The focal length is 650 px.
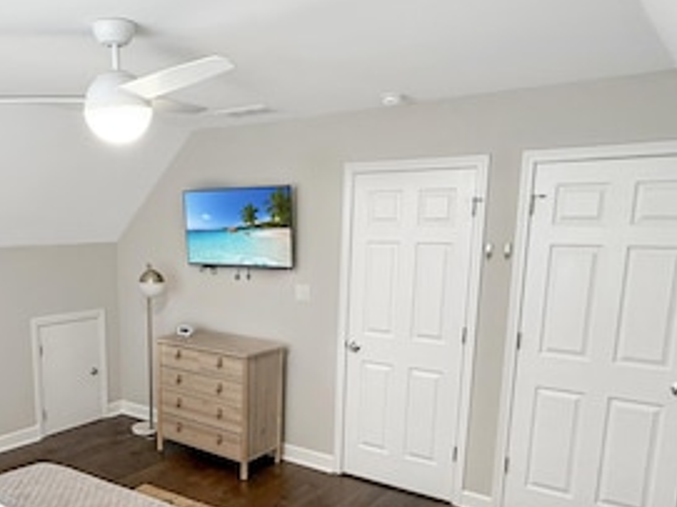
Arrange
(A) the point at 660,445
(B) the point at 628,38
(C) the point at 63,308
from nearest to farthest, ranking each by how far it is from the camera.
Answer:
(B) the point at 628,38 → (A) the point at 660,445 → (C) the point at 63,308

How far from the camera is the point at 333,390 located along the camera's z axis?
4.27 metres

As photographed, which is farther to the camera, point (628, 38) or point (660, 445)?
point (660, 445)

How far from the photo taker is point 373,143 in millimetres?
4075

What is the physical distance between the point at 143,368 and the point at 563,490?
3191mm

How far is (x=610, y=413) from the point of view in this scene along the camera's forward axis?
3.54 m

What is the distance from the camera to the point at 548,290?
12.0 feet

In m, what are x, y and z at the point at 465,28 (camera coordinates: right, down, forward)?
(0.41, -0.79, 2.65)

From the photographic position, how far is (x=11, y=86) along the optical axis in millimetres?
3021

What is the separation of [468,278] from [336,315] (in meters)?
0.86

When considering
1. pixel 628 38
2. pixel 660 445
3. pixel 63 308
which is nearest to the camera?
pixel 628 38

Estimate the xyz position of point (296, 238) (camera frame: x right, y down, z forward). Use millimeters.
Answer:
(-318, -77, 4334)

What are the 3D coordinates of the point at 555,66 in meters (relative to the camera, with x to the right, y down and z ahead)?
(0.90, -0.79, 3.30)

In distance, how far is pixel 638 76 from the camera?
3468 millimetres

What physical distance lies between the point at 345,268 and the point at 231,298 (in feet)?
3.18

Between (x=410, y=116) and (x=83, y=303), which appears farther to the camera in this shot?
(x=83, y=303)

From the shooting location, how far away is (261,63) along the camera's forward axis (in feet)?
9.74

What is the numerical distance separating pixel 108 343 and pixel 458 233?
2956 mm

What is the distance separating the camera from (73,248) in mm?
4813

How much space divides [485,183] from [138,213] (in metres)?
2.68

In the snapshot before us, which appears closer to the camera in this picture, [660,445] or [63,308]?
[660,445]

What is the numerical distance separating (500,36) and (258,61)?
3.12ft

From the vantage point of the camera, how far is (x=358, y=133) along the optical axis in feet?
13.5
